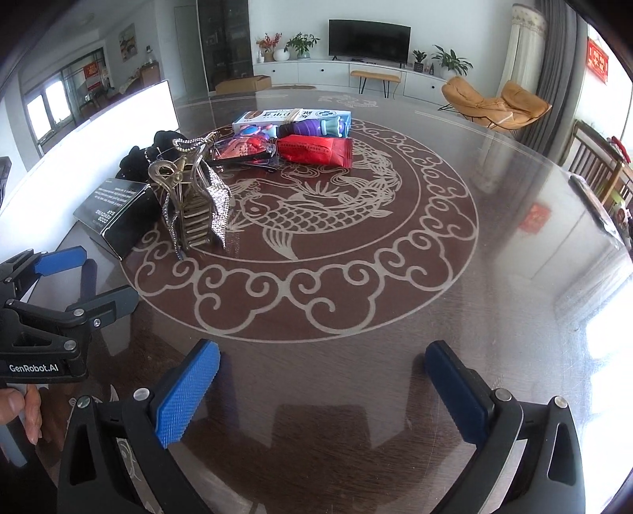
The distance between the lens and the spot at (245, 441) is 8.8 centimetres.
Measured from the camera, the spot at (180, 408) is 6.7 centimetres away.
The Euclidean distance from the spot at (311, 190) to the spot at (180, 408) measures 17.5 centimetres.
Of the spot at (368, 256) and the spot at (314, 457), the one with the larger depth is the spot at (368, 256).
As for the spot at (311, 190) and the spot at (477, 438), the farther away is the spot at (311, 190).
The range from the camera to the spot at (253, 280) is 14.0 centimetres.
